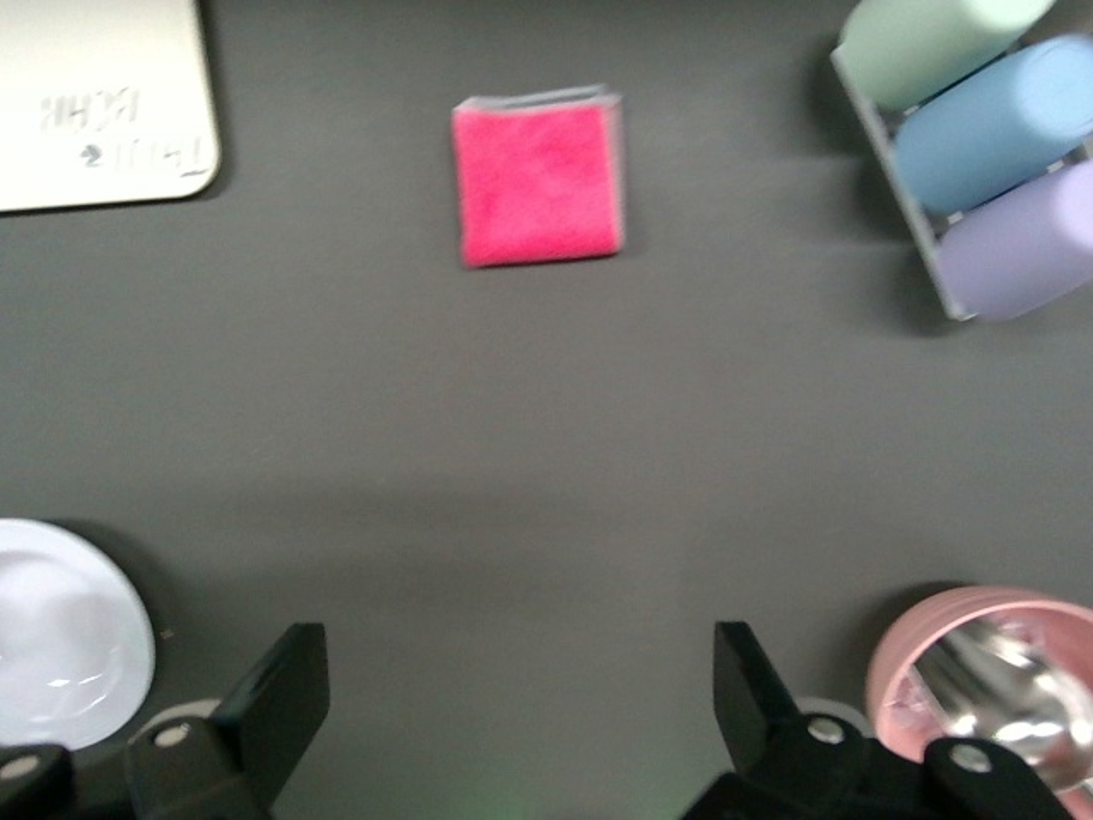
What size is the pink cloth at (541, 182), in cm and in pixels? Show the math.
Actual size ≈ 12.3 cm
Edges: (534, 94), (548, 261)
Size in the image = √((548 - 534)² + (261 - 94)²) = 168 px
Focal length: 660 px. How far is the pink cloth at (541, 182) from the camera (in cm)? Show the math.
Distance from the camera = focal length × actual size / size in the image = 660 × 12.3 / 168 = 48.3 cm
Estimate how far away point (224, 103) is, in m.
0.512
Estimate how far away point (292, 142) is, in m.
0.514
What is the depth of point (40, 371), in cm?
56.4
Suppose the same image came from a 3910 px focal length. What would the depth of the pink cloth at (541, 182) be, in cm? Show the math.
Distance from the camera = focal length × actual size / size in the image = 3910 × 12.3 / 168 = 286.3 cm
